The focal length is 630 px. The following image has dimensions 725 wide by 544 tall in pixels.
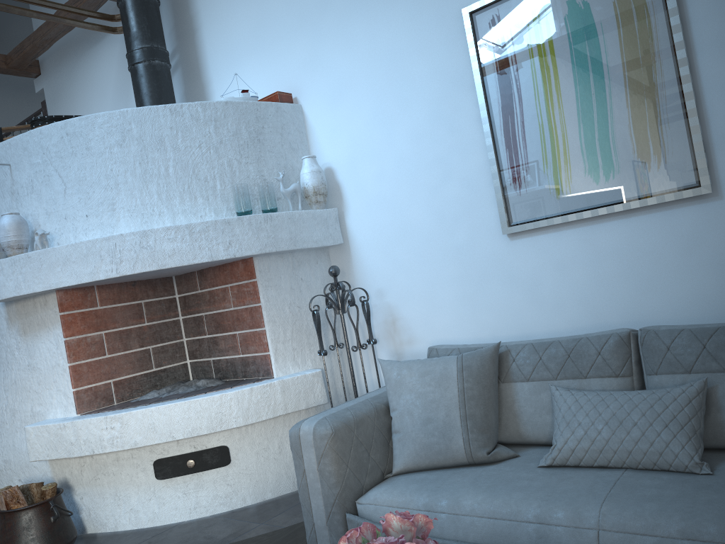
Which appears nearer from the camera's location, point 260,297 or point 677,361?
point 677,361

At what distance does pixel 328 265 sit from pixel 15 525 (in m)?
2.18

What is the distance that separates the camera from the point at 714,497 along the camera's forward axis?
1.78 metres

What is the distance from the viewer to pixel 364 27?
12.1 ft

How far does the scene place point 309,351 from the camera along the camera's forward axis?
3790 mm

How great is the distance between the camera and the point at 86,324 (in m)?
3.61

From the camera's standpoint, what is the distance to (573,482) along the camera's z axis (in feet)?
6.82

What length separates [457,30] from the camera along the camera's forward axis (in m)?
3.31

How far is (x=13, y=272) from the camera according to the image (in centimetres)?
346

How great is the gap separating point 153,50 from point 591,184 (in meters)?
3.04

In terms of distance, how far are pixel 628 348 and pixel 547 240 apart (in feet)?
2.95

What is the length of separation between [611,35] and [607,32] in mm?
22

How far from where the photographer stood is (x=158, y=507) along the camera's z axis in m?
3.45

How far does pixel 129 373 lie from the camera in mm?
3772

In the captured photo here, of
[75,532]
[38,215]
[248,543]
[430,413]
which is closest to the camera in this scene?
[430,413]

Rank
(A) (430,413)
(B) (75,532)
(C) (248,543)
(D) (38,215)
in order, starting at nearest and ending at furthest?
1. (A) (430,413)
2. (C) (248,543)
3. (B) (75,532)
4. (D) (38,215)

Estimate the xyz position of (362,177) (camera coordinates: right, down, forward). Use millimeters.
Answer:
(-2, -571, 3795)

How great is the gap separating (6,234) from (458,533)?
286 centimetres

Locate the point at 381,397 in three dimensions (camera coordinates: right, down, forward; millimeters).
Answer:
(86, 549, 2761)

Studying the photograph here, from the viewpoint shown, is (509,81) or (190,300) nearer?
(509,81)

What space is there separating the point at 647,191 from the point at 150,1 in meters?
3.47

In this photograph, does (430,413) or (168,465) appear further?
(168,465)

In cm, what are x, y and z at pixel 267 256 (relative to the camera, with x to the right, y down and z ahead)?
(-56, -9, 369)
